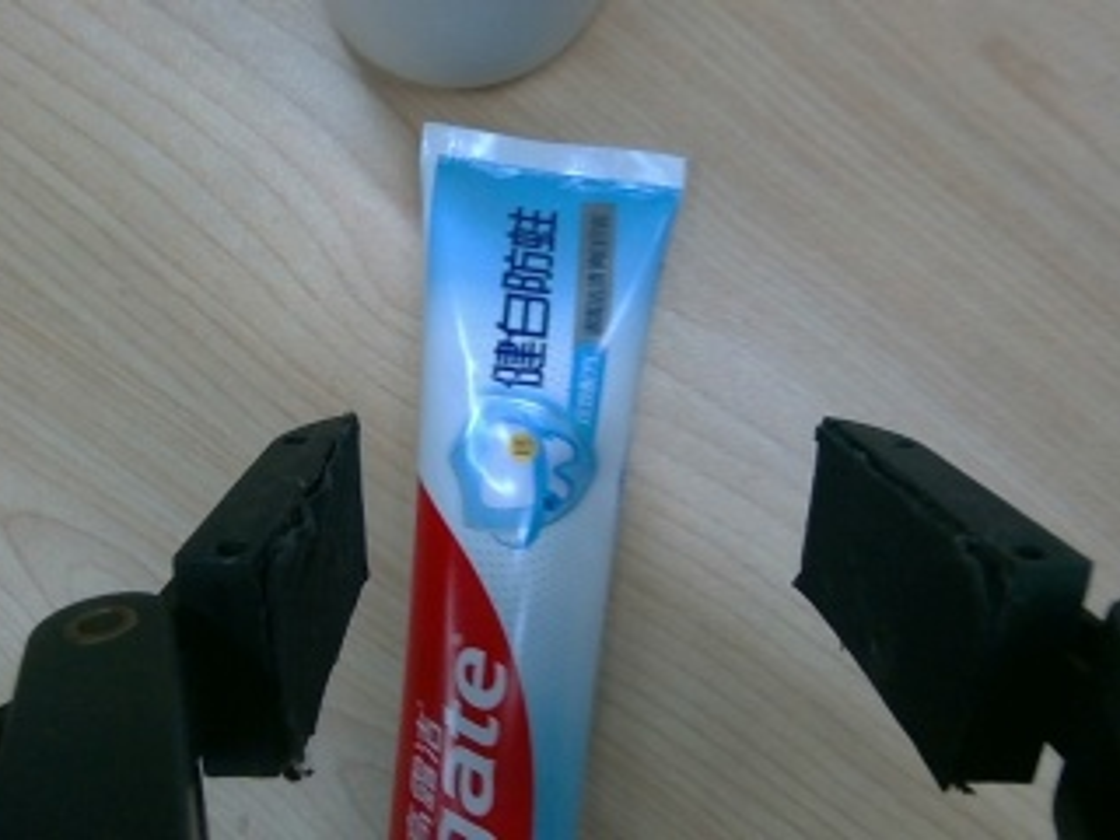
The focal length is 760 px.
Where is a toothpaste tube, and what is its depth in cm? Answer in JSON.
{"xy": [551, 215], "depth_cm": 16.3}
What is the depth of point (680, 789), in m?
0.173
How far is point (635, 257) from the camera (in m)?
0.163
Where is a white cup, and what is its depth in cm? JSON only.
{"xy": [442, 43], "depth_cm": 15.3}
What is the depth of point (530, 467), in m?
0.148
